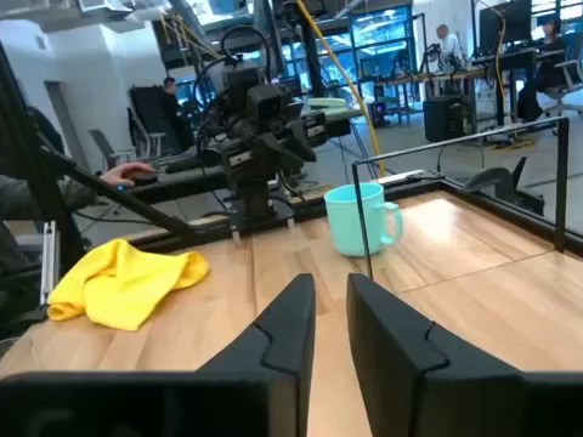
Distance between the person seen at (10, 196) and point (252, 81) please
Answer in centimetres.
54.7
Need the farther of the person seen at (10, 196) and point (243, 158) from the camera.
person seen at (10, 196)
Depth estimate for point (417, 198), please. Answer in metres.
0.790
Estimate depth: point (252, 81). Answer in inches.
24.7
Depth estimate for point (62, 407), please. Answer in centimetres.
3.6
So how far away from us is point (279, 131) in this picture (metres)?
0.605
